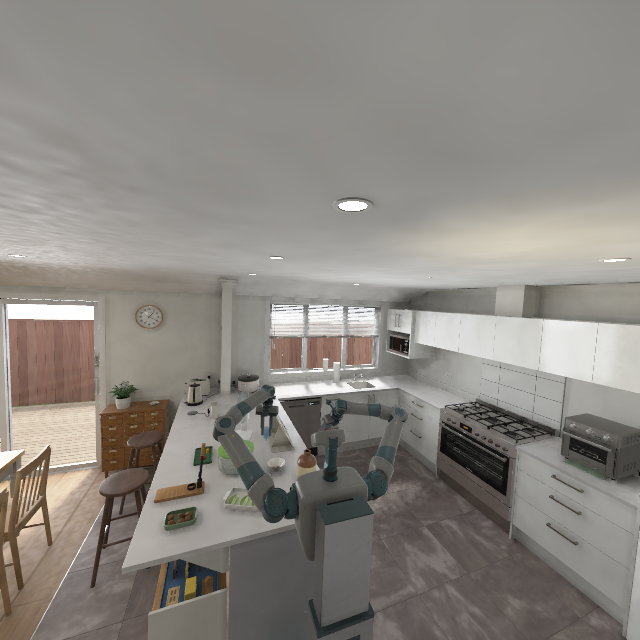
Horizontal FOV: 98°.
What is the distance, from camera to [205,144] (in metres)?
0.459

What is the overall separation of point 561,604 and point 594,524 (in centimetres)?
64.0

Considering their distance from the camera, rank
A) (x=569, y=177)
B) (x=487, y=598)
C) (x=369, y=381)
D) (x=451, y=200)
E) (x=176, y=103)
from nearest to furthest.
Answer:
(x=176, y=103) < (x=569, y=177) < (x=451, y=200) < (x=487, y=598) < (x=369, y=381)

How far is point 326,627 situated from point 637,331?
8.576 feet

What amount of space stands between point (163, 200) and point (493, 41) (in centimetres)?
75.9

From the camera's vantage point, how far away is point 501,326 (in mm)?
2843

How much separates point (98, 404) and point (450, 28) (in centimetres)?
438.8

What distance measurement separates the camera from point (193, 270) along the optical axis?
2.687 metres

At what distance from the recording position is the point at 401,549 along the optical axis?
240.4 centimetres

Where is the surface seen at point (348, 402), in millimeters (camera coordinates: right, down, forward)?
(171, 496, 1644)

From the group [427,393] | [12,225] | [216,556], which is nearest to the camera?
[12,225]

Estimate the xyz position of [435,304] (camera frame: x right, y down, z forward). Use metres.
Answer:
(1.803, -0.242, 4.269)

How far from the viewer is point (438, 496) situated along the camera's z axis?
3.091 metres

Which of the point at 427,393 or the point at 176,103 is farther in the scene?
the point at 427,393

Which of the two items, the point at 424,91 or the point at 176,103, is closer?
the point at 424,91

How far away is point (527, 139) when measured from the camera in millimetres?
411

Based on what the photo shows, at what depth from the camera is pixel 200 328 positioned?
365.3cm

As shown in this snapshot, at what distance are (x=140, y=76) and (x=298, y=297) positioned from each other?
3770 millimetres

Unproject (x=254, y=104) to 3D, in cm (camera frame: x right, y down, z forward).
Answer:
(-8.6, -28.4, 36.0)

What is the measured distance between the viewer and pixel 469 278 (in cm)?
241.7

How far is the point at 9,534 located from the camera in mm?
1911

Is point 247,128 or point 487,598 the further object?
point 487,598

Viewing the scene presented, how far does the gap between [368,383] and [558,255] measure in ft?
10.944
